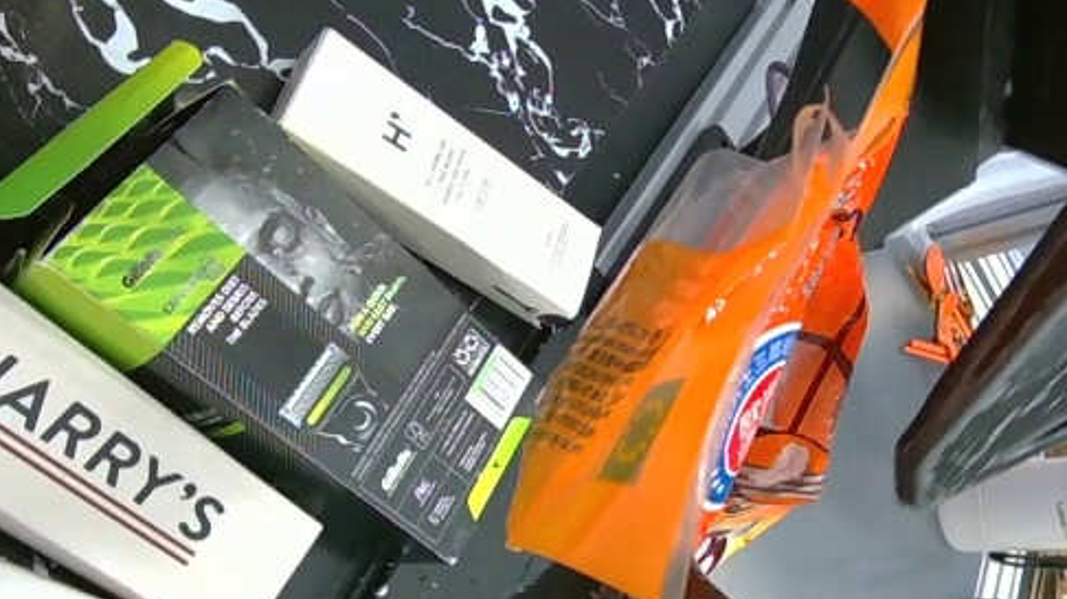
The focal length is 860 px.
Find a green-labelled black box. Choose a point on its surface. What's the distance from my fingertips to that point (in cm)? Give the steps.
Where the fingertips would meet: at (637, 518), depth ≈ 14.9 cm
Green-labelled black box: at (194, 246), depth ≈ 29.6 cm
Ahead = object depth - fingertip depth = 29.6 - 14.9 = 14.7 cm
Right of the fingertips ≈ -15.6 cm
Down from the fingertips ≈ -7.5 cm
Total distance = √(ahead² + right² + down²) = √(14.7² + (-15.6)² + (-7.5)²) = 22.7 cm
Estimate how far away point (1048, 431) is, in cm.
12.8
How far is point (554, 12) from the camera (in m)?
0.51
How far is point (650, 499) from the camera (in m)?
0.09
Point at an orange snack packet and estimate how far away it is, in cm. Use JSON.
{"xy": [648, 459], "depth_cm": 9.2}
